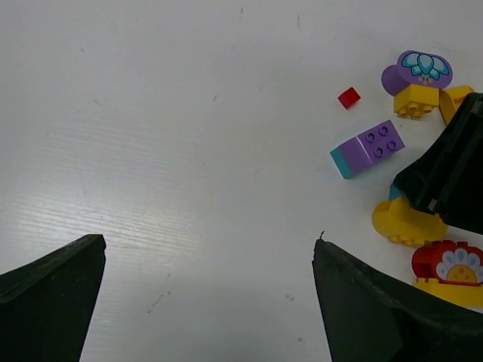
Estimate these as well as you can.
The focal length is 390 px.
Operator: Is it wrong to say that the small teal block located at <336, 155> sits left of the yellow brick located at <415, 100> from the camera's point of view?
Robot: No
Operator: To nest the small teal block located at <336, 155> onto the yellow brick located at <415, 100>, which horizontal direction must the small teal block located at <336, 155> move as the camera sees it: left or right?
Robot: Right
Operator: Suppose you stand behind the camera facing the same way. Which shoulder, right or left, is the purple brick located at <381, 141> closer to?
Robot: Right
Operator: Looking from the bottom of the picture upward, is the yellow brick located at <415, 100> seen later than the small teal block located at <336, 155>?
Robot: Yes
